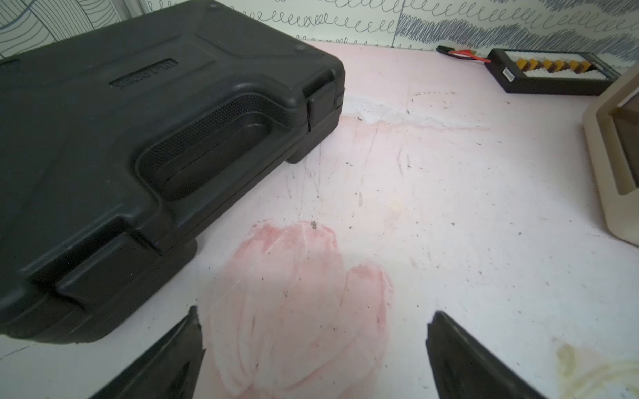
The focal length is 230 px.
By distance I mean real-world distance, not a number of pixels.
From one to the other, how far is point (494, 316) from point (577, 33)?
0.44 meters

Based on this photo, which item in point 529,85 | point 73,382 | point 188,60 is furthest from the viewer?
point 529,85

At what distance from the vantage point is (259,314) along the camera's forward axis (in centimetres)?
14.1

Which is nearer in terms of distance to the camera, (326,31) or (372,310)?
(372,310)

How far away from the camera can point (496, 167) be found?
0.22 m

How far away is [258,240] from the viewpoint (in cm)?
16.5

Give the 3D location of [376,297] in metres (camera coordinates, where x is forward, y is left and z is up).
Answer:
(0.150, -0.036, -0.059)

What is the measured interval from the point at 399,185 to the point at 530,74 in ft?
0.78

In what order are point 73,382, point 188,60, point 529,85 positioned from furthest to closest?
point 529,85 → point 188,60 → point 73,382

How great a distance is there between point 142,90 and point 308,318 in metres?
0.17

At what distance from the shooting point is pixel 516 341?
142 mm

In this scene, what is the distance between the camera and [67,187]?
0.342 ft

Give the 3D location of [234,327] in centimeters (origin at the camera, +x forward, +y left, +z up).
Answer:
(13.6, 5.0, -7.0)

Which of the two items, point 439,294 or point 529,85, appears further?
point 529,85

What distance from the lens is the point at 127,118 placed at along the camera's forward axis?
0.13 metres

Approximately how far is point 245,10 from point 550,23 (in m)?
0.44

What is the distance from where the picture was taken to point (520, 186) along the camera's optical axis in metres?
0.21

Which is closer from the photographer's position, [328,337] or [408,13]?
[328,337]

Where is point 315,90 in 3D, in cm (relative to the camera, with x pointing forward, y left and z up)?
(16.7, 0.3, 7.4)

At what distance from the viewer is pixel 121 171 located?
0.368 ft

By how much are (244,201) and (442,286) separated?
152 mm

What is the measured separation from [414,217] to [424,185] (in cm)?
3.5

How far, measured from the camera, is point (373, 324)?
14.1 cm
